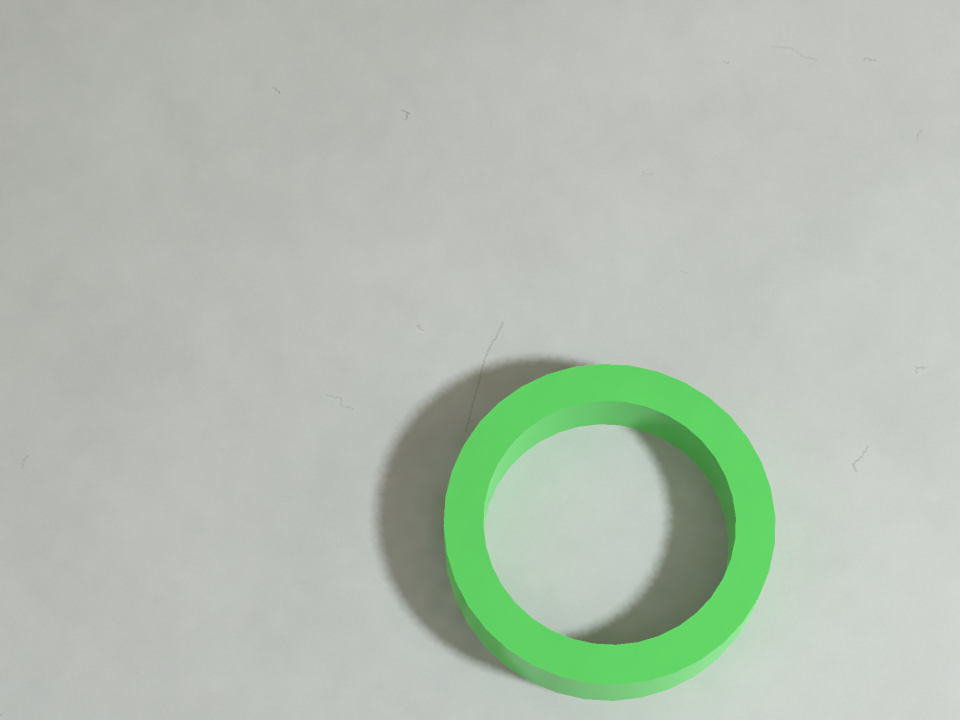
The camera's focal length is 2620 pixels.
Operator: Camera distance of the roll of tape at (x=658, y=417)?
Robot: 805 mm
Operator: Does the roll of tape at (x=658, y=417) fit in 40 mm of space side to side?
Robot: No
